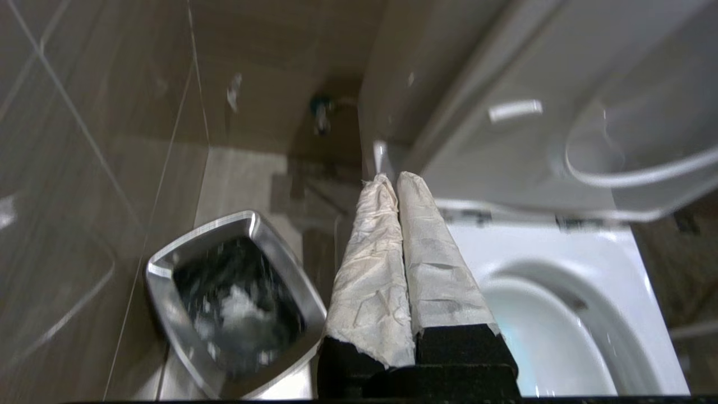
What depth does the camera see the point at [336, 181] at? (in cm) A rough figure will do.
92 cm

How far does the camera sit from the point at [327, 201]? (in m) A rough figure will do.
0.88 m

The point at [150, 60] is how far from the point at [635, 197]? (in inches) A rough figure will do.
24 in

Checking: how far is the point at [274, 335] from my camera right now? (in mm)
478 mm

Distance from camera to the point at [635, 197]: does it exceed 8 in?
yes

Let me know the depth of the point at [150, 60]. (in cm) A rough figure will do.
41 cm

